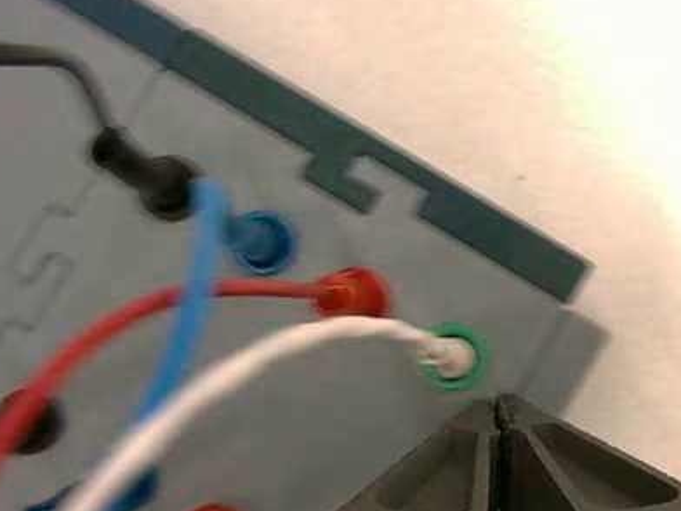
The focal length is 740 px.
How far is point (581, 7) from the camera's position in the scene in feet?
0.780

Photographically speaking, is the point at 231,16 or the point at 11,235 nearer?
the point at 11,235

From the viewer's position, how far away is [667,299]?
8.83 inches

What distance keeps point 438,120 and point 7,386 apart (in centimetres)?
14.5

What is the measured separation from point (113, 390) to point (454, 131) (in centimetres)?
13.3

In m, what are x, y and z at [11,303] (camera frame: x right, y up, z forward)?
(-0.070, -0.011, 0.170)

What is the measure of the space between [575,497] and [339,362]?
7.7 centimetres

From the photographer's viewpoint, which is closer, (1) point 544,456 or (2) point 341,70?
(1) point 544,456

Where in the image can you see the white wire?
(174, 430)

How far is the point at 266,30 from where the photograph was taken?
9.99 inches

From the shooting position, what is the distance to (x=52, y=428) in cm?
16.5

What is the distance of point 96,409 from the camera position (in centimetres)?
16.4

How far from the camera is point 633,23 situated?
23.4cm

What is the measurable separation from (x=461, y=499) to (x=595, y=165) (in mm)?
169

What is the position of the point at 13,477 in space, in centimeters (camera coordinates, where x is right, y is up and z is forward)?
(-6.9, -4.7, 16.5)

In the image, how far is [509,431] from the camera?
0.114 metres

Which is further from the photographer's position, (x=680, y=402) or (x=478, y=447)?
(x=680, y=402)

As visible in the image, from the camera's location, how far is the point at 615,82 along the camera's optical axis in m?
0.234
